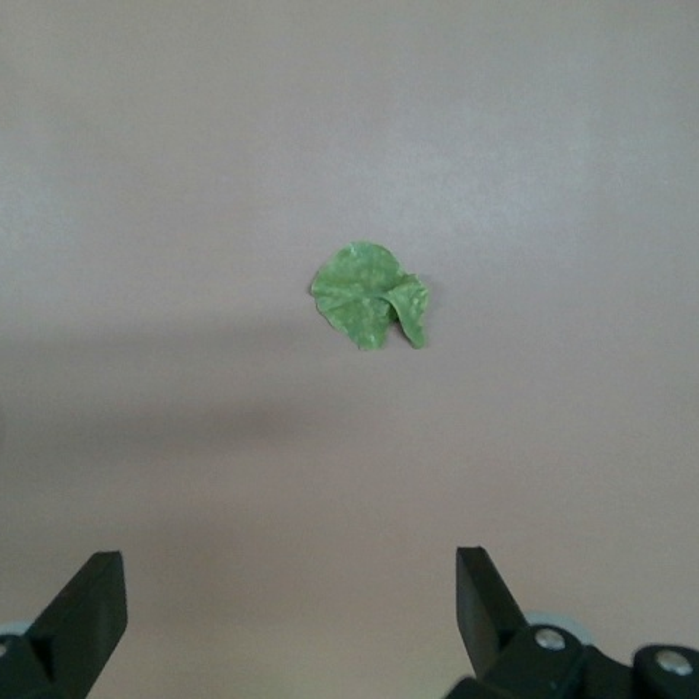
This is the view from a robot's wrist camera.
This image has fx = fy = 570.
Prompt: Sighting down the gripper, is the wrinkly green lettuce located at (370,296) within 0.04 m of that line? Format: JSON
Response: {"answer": false}

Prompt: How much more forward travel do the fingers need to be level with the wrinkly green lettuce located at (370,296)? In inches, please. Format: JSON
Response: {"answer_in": 16.8}

